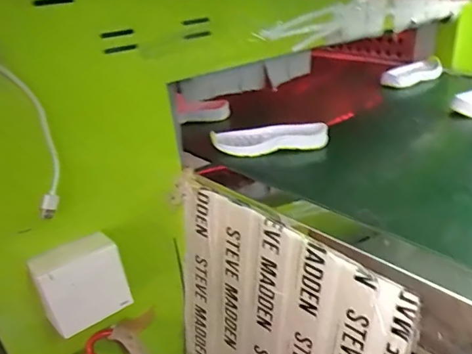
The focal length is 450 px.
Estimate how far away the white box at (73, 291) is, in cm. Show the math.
Endpoints: (40, 301), (123, 268)
Actual span: about 10.2 cm
Span in the image = sqrt((123 - 40)^2 + (301 - 268)^2) = 89 px
Depth = focal length * actual span / span in the image = 450 * 10.2 / 89 = 51.6 cm
